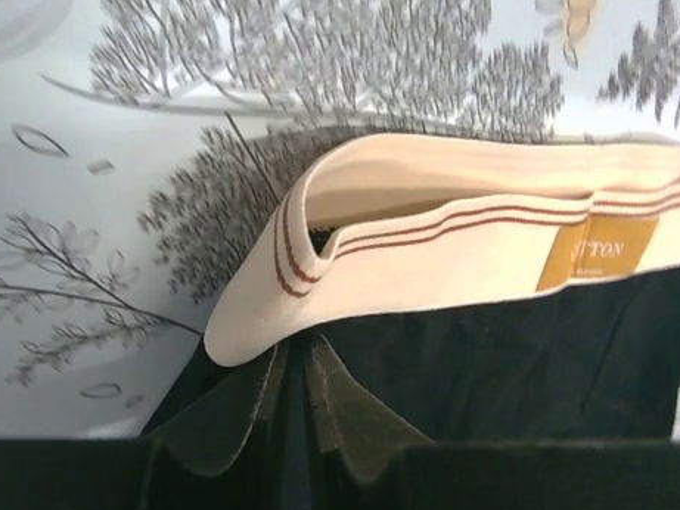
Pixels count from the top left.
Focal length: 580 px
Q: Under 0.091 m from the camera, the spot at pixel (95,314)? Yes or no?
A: no
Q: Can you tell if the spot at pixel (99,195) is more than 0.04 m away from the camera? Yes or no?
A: yes
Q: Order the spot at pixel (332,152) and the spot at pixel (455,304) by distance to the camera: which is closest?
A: spot at pixel (332,152)
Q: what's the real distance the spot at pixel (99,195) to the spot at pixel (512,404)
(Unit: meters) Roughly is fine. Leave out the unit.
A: 0.19
